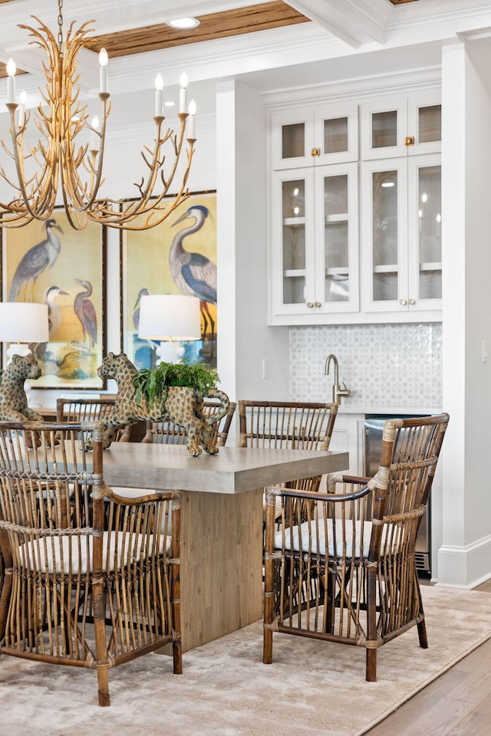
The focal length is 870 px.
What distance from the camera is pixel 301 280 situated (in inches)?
201

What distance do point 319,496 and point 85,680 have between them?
0.98 m

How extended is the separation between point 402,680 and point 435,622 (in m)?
0.77

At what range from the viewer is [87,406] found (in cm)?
508

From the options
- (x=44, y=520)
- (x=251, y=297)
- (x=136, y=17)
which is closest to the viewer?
(x=44, y=520)

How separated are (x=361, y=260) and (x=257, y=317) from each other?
2.24 feet

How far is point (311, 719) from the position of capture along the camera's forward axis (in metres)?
2.55

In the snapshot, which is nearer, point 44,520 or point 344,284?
point 44,520

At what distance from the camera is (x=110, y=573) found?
8.87ft

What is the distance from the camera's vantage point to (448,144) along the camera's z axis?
4.31 m

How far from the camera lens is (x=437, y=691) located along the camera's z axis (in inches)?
110

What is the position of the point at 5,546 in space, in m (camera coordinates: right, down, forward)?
(-0.78, 0.58, 2.85)

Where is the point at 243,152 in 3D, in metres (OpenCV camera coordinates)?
(-0.01, -1.22, 4.93)

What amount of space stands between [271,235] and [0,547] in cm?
284

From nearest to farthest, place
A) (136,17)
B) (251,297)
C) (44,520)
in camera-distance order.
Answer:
1. (44,520)
2. (136,17)
3. (251,297)

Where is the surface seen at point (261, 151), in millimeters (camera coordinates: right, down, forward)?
(92, -1265, 5105)

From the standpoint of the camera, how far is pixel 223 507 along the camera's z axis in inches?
135

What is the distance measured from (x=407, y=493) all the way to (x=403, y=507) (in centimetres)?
5

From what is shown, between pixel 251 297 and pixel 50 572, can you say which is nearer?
pixel 50 572

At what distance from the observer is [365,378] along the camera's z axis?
525cm

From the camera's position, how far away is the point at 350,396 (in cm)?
528

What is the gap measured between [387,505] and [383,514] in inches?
2.1

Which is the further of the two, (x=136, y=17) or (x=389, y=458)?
(x=136, y=17)
